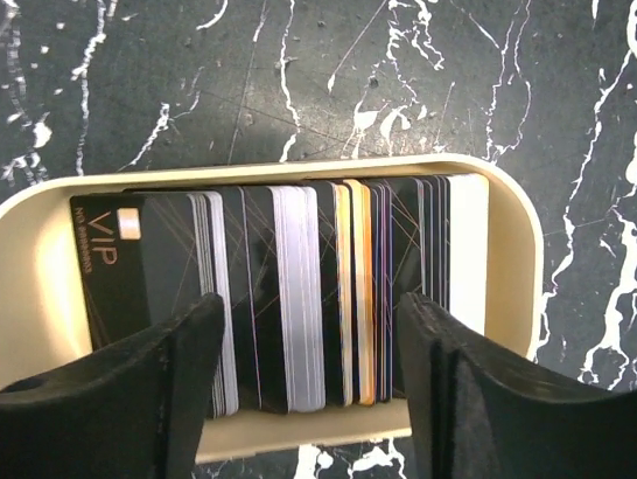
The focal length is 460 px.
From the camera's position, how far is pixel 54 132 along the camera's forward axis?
0.582ft

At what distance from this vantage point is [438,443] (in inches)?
4.17

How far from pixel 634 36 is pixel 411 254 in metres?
0.139

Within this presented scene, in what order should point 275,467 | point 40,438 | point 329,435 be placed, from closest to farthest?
point 40,438 → point 329,435 → point 275,467

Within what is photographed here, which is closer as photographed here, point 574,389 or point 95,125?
point 574,389

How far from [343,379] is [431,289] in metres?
0.047

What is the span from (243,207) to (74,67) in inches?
3.38

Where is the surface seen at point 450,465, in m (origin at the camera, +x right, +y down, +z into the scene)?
(0.029, 0.049, 0.097)

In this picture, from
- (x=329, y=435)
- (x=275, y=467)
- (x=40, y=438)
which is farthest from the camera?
(x=275, y=467)

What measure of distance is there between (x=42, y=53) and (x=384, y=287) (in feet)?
0.499

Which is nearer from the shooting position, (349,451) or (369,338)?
(369,338)

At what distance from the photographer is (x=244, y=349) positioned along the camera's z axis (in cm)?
16.8

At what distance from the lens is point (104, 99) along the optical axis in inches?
6.97

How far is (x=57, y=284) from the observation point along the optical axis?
18.1 centimetres

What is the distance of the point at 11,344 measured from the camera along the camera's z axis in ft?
0.510

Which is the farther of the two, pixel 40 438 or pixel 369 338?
pixel 369 338

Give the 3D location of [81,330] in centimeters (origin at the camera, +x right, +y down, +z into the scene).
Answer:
(-9.5, 3.6, 18.6)

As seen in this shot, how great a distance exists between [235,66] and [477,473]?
6.27 inches

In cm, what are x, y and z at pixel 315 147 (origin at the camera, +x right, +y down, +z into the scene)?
(-0.1, -3.7, 18.8)

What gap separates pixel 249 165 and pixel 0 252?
8.9 cm

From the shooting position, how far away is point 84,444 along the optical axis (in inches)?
2.58

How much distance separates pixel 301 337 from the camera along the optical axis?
0.551 ft

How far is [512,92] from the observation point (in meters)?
0.191
